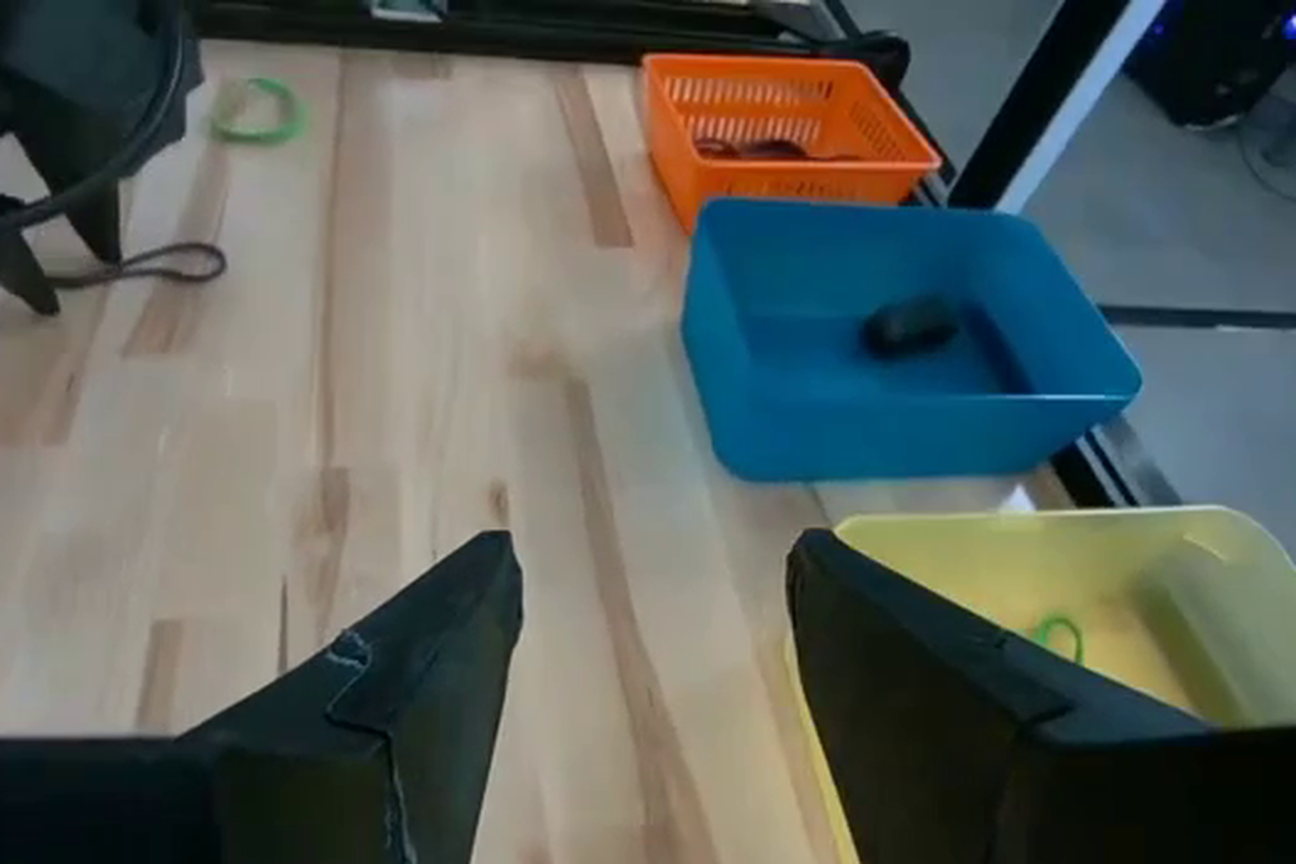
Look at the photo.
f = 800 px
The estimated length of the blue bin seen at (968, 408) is 19.6 cm.
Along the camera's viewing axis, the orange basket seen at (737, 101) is 50.4 cm out.
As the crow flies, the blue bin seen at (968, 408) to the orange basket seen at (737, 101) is 27.6 cm.
